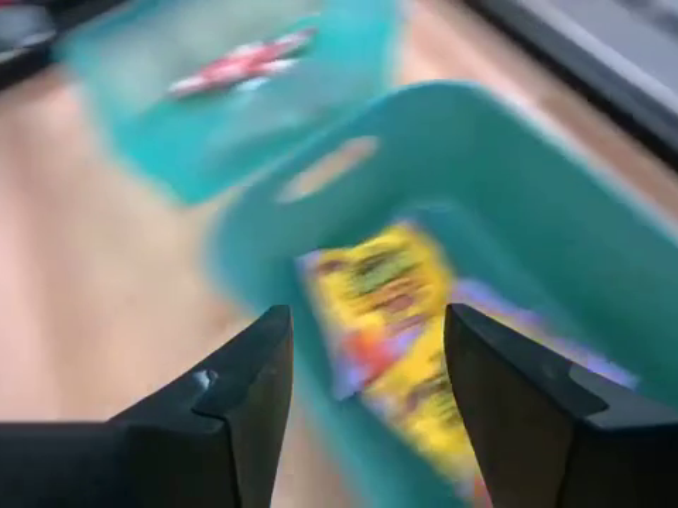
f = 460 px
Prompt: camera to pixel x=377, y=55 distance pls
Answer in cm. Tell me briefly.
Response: Approximately 28.9 centimeters.

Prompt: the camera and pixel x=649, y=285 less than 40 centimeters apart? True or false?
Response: True

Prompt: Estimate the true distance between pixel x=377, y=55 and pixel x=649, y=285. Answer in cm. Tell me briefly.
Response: They're about 20.1 centimeters apart.

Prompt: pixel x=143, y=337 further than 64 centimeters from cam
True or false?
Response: False

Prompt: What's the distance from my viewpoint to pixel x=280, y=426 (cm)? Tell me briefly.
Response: 8.9 centimeters or so.

